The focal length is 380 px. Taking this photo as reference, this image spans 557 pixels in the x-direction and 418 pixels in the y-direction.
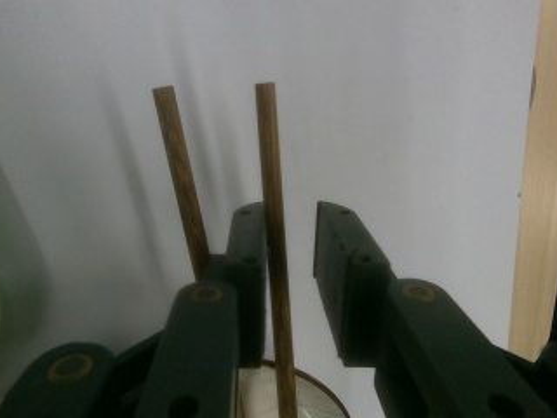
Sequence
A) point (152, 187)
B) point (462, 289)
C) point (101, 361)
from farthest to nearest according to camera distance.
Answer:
1. point (462, 289)
2. point (152, 187)
3. point (101, 361)

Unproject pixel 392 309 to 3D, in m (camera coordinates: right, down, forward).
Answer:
(0.020, 0.018, 0.068)

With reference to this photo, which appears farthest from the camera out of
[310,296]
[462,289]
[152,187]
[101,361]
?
[462,289]

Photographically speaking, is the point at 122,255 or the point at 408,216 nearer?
the point at 122,255

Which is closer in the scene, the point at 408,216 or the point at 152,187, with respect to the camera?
the point at 152,187

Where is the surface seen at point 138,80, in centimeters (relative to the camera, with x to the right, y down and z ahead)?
(-3.8, -3.5, 10.0)

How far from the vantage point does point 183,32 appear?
101mm

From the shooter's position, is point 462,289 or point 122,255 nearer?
point 122,255

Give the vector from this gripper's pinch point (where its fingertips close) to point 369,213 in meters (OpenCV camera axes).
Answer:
(0.033, -0.005, 0.037)

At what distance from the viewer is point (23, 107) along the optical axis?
0.09 metres

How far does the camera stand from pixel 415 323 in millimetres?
62

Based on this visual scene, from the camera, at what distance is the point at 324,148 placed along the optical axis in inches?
5.18

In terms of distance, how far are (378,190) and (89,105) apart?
0.343ft

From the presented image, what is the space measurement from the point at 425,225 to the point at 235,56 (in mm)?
109

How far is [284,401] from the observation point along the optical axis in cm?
10.0

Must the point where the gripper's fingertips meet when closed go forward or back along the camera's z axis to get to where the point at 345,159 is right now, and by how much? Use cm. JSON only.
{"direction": "forward", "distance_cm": 2.4}

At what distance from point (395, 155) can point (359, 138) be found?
20 millimetres

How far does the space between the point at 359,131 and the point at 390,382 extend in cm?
9.0

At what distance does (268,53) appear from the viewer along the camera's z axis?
113 mm

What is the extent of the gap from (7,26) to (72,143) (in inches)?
1.16

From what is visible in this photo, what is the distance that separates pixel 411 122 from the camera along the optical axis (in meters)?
0.15

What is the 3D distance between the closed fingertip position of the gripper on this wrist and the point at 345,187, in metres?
0.04

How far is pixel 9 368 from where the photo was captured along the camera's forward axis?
107mm

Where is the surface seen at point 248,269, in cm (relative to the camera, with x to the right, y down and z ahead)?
(-0.6, 1.1, 7.2)

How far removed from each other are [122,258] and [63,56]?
0.190 ft

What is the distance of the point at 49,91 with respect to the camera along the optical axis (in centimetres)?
9.1

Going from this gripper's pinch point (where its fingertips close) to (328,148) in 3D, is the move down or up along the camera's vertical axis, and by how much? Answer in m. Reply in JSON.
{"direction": "up", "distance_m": 0.027}
